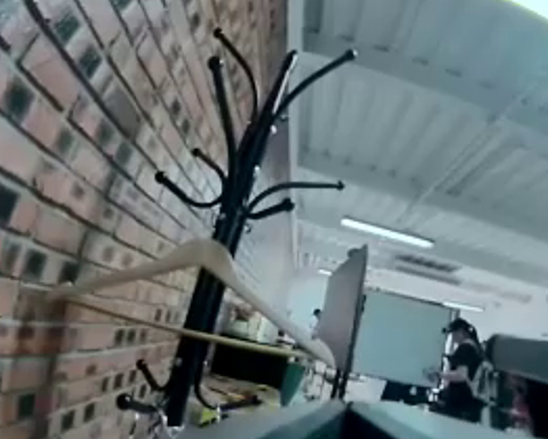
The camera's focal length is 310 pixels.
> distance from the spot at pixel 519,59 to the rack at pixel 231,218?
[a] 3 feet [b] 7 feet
b
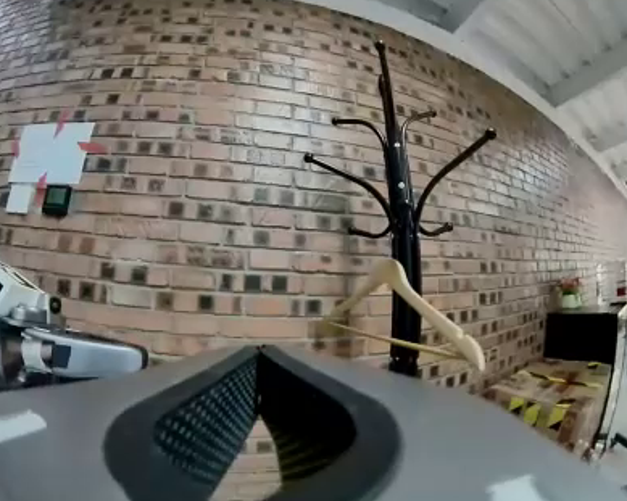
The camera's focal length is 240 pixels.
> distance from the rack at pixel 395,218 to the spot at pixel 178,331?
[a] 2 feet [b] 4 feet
a
